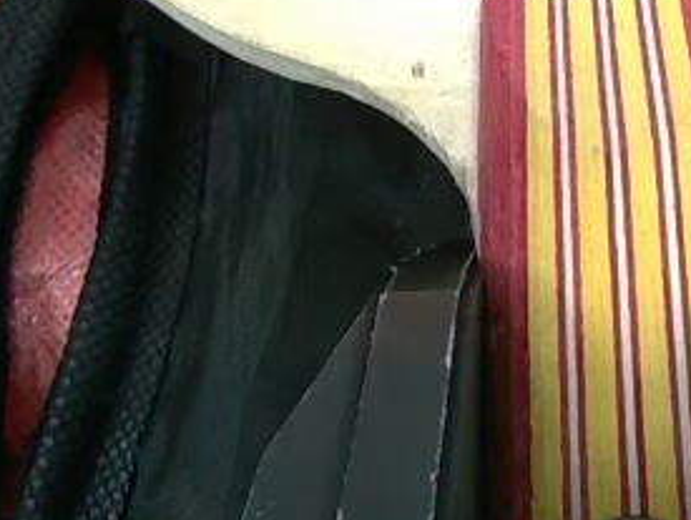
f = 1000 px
Prompt: Work out how far the point at [443, 126] is from the camera's viewpoint. Roughly is fine.
Response: 0.10m.

Prompt: Is the point at [219, 91] less than 0.06m from the camera?
Response: No.

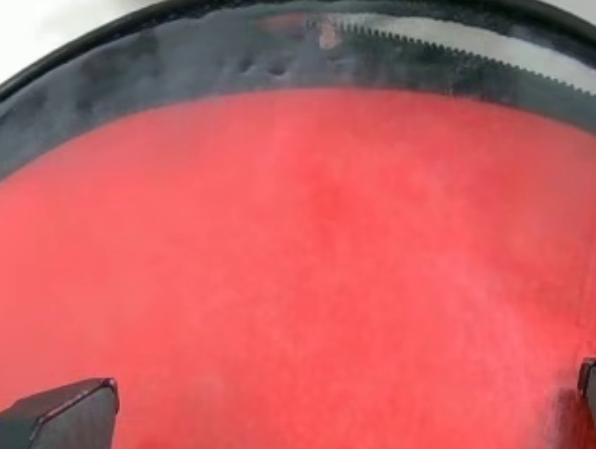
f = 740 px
Prompt: Work out how far the point at [555, 148] is from the camera's viewpoint. Roughly is fine.
Response: 0.13m.

Prompt: Is the point at [45, 152] less than 0.2m from the camera?
Response: Yes.

